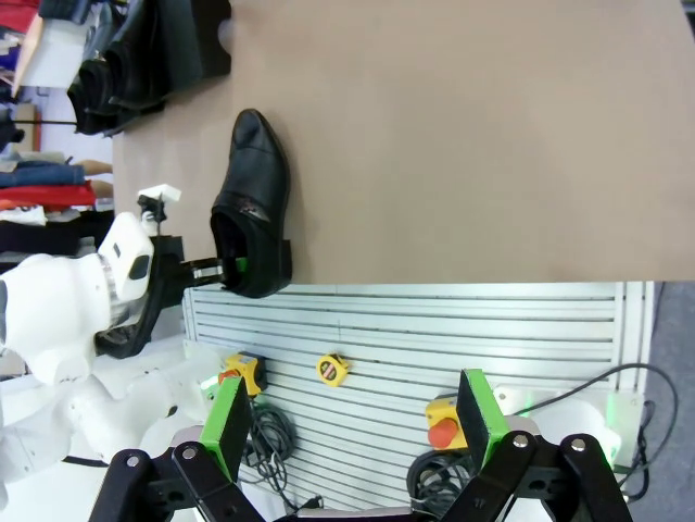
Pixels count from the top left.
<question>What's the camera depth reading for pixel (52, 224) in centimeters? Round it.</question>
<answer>approximately 136 cm</answer>
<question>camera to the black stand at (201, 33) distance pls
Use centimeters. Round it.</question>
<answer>approximately 55 cm</answer>
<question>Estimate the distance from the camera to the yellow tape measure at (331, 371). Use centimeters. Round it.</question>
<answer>approximately 74 cm</answer>
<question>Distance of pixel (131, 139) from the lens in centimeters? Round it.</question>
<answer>approximately 83 cm</answer>
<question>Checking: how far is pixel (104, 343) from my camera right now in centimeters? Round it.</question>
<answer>approximately 40 cm</answer>
